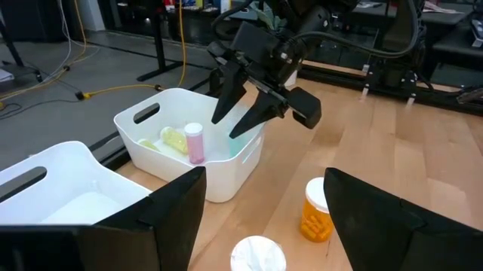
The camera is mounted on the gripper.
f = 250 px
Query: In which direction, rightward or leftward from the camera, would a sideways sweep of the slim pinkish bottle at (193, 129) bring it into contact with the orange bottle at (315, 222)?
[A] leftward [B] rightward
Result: B
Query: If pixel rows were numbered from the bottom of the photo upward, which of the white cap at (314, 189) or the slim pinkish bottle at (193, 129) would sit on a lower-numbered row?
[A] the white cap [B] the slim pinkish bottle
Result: A
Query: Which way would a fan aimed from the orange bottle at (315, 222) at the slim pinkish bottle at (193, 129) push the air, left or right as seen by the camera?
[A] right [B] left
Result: B
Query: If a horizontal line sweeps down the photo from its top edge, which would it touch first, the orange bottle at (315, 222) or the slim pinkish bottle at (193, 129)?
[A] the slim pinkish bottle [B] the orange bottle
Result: A
